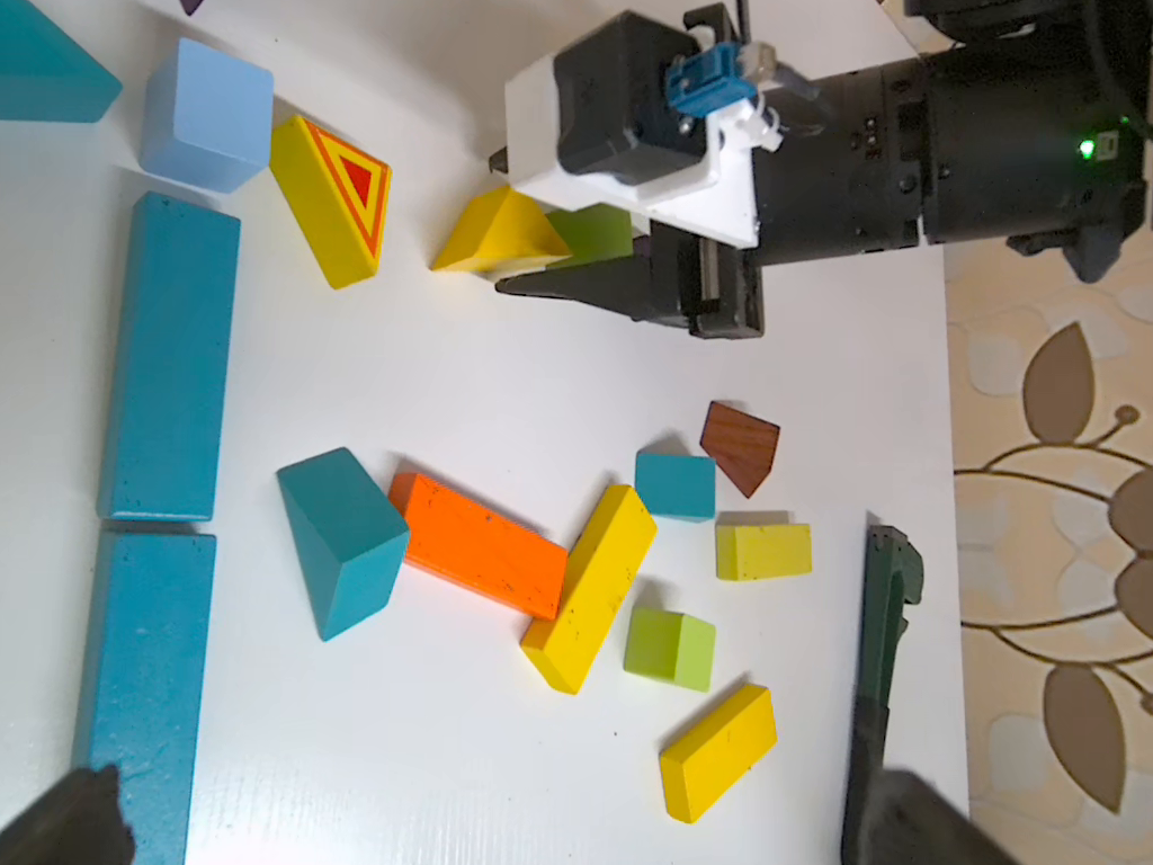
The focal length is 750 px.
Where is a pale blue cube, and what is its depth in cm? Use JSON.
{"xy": [205, 114], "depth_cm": 22.0}
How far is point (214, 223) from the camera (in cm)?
23.4
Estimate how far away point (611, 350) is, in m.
0.38
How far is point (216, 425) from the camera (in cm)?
22.9
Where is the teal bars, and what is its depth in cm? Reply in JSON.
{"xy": [170, 365], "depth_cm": 22.1}
